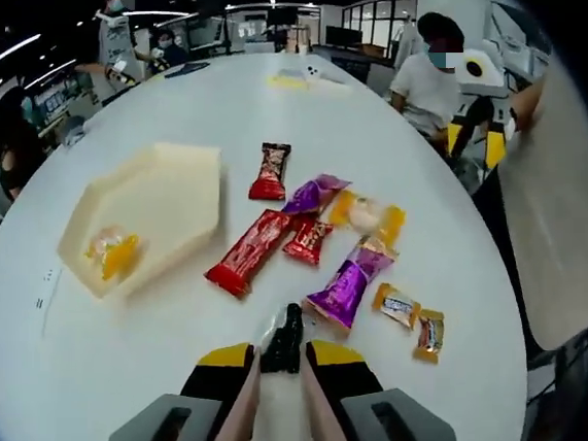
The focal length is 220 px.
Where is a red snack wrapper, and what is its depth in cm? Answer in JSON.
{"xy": [233, 274], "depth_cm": 16.0}
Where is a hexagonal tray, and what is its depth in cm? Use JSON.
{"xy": [160, 195], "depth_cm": 22.6}
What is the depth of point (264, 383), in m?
0.124
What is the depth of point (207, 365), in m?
0.078
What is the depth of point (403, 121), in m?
0.351
